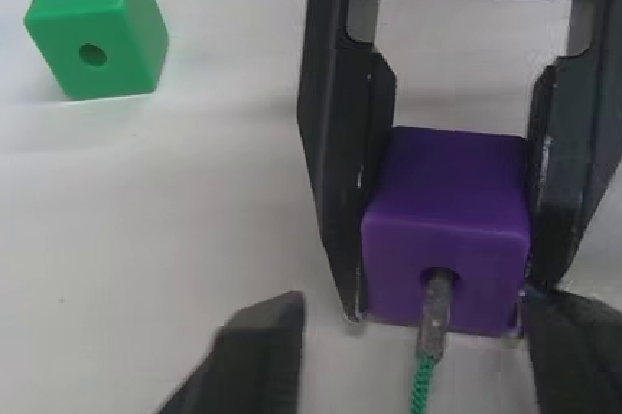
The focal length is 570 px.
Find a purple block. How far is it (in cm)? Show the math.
Location: (446, 207)
Edges: (362, 223), (529, 237)
Span in the image = √((529 − 362)² + (237 − 223)²) = 168 px
True span ≈ 2.9 cm
Depth = focal length × true span / span in the image = 570 × 2.9 / 168 = 9.8 cm
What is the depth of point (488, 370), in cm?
11.3
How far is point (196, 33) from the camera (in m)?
0.203
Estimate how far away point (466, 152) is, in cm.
11.1
